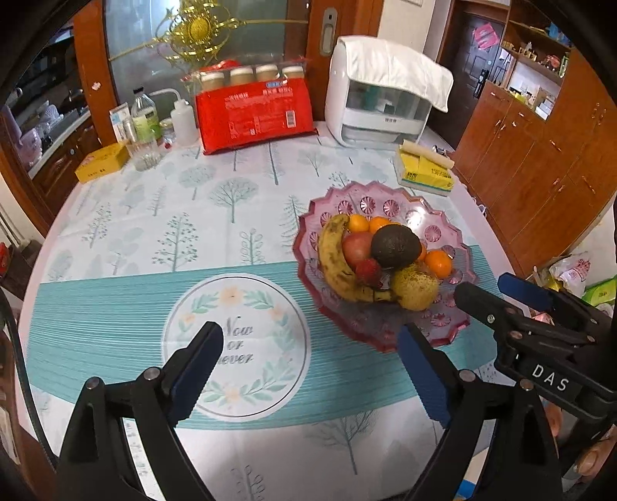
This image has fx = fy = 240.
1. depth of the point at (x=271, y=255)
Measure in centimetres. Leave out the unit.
35.9
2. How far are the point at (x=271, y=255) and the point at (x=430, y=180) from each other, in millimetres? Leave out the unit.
389
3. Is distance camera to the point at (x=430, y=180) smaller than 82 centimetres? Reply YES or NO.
YES
